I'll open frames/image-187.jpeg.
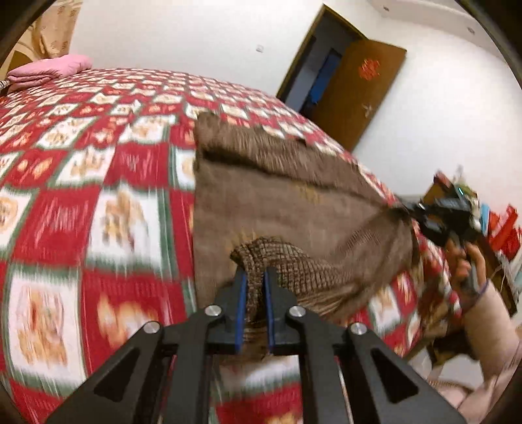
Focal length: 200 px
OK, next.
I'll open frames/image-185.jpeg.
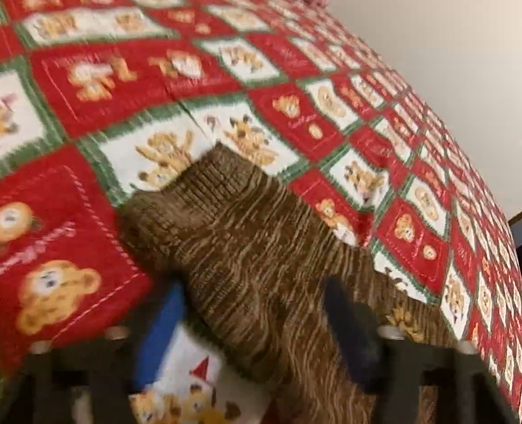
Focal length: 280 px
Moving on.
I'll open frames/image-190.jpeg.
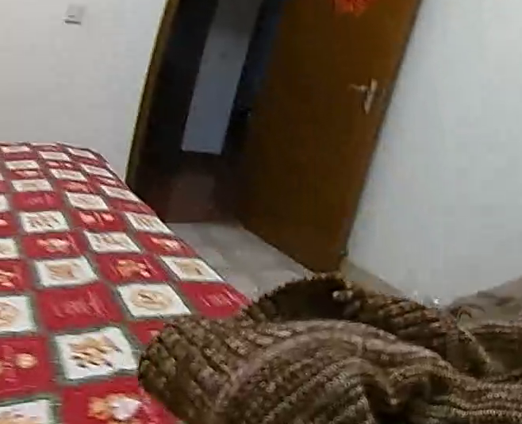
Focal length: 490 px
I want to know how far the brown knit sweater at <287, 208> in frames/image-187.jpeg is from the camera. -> 24 centimeters
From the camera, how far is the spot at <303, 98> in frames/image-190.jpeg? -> 275 centimeters
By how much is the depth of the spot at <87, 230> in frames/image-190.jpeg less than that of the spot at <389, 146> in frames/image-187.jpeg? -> 106 centimeters
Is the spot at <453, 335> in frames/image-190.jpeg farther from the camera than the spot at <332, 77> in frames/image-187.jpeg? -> no
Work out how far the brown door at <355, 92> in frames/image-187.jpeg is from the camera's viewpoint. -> 191 centimeters
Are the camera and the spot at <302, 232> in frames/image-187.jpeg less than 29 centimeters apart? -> yes
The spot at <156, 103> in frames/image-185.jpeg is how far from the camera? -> 16 centimeters
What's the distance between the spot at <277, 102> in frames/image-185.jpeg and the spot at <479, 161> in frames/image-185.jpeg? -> 208 centimeters
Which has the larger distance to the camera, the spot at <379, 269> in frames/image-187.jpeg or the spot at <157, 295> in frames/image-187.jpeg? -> the spot at <379, 269> in frames/image-187.jpeg
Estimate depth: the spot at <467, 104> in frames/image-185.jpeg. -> 138 centimeters
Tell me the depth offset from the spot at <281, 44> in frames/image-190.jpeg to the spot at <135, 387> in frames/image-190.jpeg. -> -255 centimeters
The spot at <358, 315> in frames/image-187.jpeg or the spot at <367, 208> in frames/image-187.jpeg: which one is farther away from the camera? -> the spot at <367, 208> in frames/image-187.jpeg
